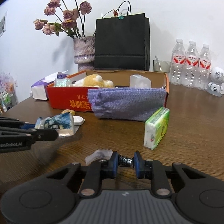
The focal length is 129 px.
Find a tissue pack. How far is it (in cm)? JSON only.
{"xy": [157, 128], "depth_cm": 18.7}
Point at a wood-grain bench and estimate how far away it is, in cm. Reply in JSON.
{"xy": [203, 131], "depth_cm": 24.8}
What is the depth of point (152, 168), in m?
0.086
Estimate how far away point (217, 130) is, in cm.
24.9
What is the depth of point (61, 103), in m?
0.321
